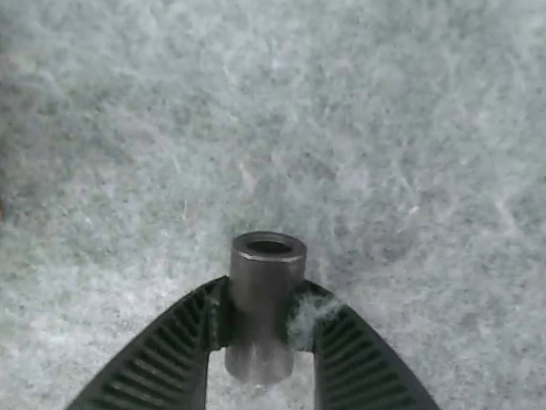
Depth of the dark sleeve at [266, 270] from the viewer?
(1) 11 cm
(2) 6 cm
1
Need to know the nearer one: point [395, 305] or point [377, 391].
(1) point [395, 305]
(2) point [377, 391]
2
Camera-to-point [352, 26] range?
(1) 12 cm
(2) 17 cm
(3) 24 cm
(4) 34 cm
1
